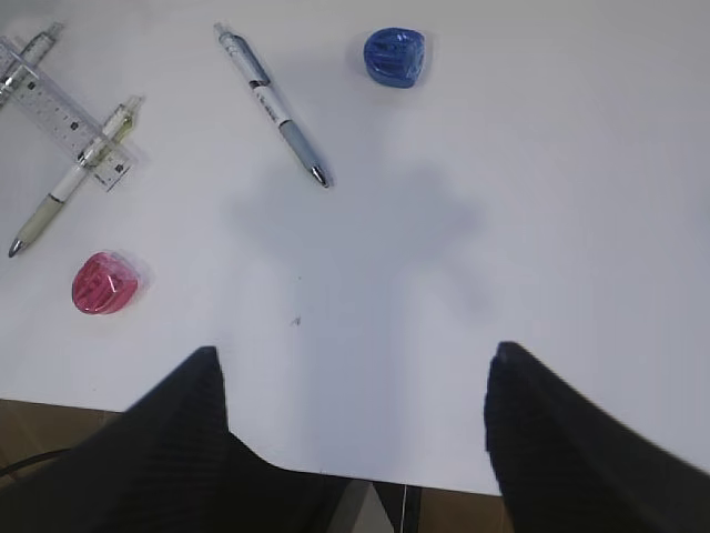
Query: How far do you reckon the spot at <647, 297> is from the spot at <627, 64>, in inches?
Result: 6in
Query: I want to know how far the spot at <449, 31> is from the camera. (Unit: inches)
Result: 15in
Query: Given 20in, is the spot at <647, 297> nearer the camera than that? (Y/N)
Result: Y
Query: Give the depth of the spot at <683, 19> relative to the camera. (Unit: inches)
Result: 14in
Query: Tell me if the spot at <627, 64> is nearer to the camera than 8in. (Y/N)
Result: N
